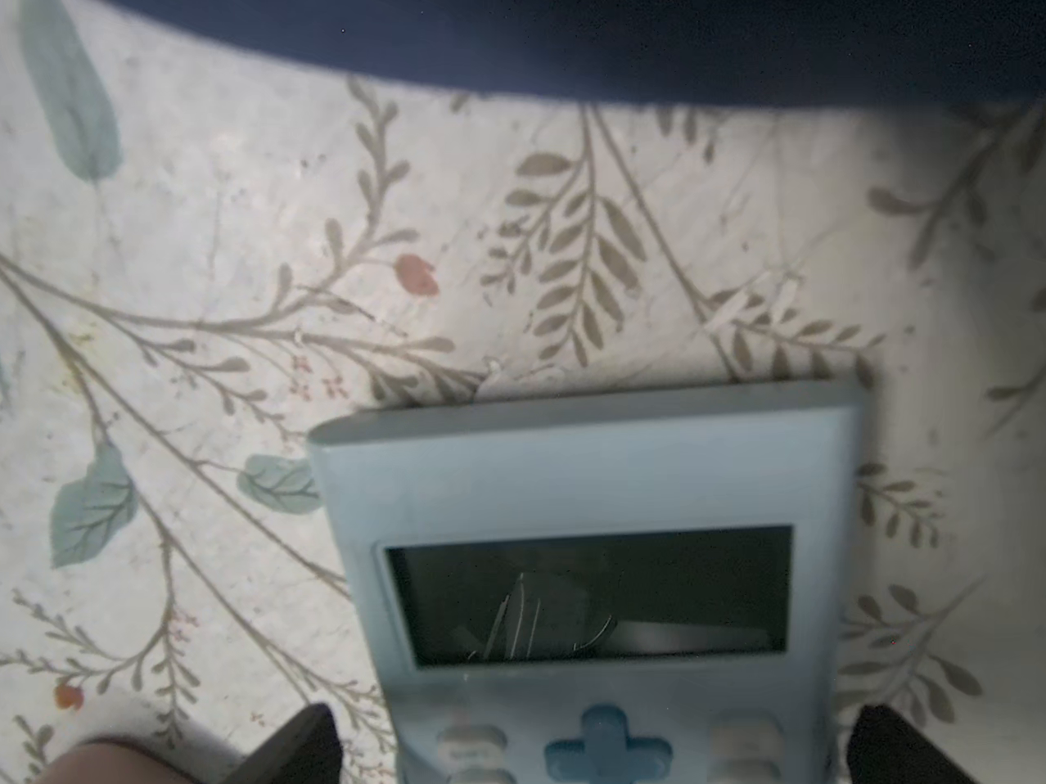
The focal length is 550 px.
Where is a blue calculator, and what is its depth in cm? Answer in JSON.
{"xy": [588, 469], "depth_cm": 7.7}
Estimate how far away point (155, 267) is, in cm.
8.3
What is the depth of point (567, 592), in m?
0.086
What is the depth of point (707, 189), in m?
0.077
